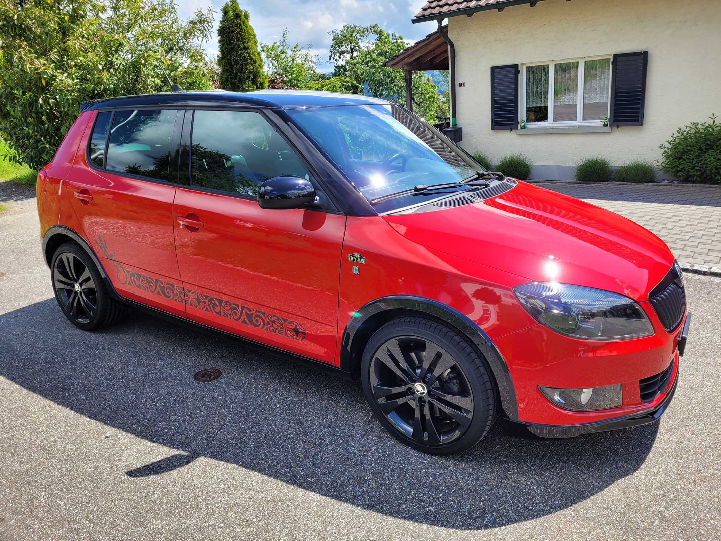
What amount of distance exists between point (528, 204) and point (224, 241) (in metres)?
1.84

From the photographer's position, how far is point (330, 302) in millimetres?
3023

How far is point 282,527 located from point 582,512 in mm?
1338

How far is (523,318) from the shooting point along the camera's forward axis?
96.2 inches

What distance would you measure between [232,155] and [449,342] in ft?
5.90

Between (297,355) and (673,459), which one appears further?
(297,355)

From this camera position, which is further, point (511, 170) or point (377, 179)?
point (511, 170)

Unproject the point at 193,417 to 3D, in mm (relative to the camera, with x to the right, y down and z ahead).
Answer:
(-1017, 894, 3369)

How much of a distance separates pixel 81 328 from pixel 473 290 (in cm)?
364

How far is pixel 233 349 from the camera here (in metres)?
4.31

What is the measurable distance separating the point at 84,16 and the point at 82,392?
11323 mm

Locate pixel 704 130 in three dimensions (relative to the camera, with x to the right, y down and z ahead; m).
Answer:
(6.46, -2.63, 10.41)

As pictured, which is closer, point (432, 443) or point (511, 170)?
point (432, 443)

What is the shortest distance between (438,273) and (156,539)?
1722 millimetres

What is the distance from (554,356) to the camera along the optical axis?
2438mm

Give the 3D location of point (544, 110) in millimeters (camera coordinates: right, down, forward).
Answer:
(4147, -3603, 12484)

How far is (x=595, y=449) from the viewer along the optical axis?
9.57 feet

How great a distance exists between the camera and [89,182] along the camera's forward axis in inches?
166

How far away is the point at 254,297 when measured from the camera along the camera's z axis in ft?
11.0

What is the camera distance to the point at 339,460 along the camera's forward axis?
9.57 feet

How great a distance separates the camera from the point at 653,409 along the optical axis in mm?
2631

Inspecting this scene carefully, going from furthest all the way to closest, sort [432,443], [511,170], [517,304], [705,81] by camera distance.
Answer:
[511,170] > [705,81] > [432,443] > [517,304]

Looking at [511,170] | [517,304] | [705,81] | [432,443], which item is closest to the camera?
[517,304]
